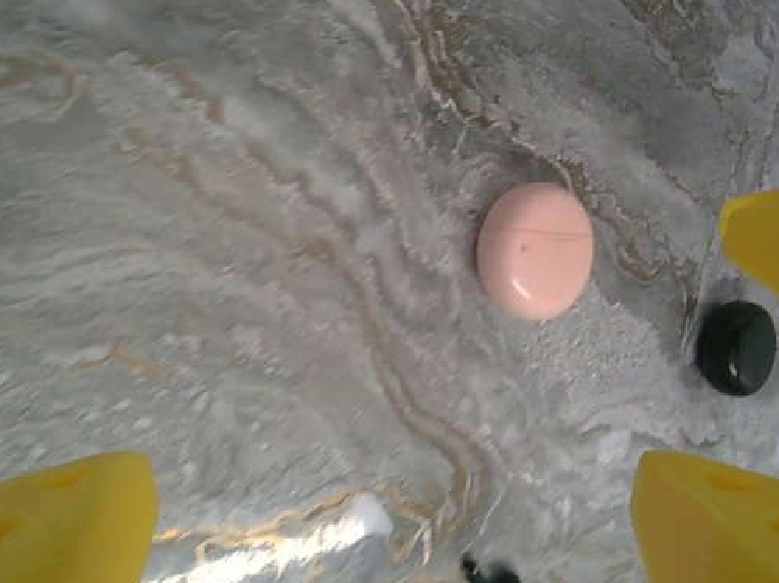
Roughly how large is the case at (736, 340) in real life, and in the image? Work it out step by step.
Actual size ≈ 4.7 cm
Edges: (736, 300), (736, 395)
Size in pixels = 395 − 300 = 95 px
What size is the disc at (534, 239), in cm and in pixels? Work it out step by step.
Actual size ≈ 4.8 cm
Edges: (534, 182), (534, 319)
Size in pixels = 319 − 182 = 137 px
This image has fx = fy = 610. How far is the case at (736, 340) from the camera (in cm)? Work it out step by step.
Distance = focal length × actual size ÷ size in pixels = 610 × 4.7 ÷ 95 = 30.2 cm
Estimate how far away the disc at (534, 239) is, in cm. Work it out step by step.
Distance = focal length × actual size ÷ size in pixels = 610 × 4.8 ÷ 137 = 21.4 cm
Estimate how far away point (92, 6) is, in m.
0.146
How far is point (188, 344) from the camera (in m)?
0.165
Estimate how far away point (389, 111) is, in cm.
19.6
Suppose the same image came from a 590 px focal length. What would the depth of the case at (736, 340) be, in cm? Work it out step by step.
Distance = focal length × actual size ÷ size in pixels = 590 × 4.7 ÷ 95 = 29.2 cm
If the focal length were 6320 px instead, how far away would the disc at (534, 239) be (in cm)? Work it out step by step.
Distance = focal length × actual size ÷ size in pixels = 6320 × 4.8 ÷ 137 = 221.4 cm
